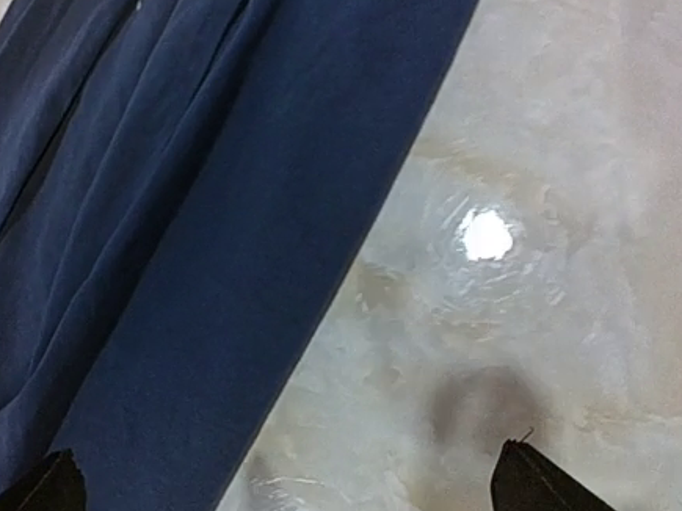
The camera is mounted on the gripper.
whats the distance to the navy cloth at (223, 47) from the gripper fingers
Answer: The distance from the fingertips to the navy cloth at (223, 47) is 6.8 in.
